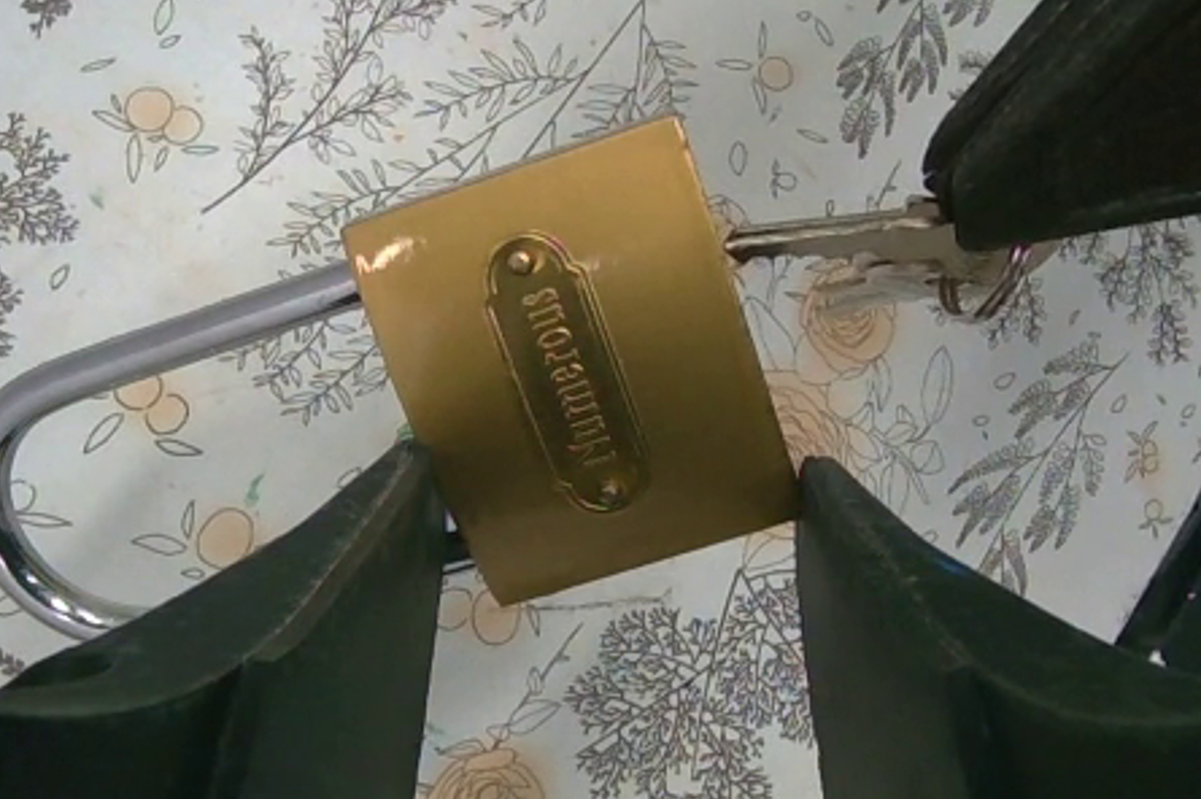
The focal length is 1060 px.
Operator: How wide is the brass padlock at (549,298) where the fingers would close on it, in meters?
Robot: ~0.044 m.
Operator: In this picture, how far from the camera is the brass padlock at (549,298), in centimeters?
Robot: ~13.2 cm.
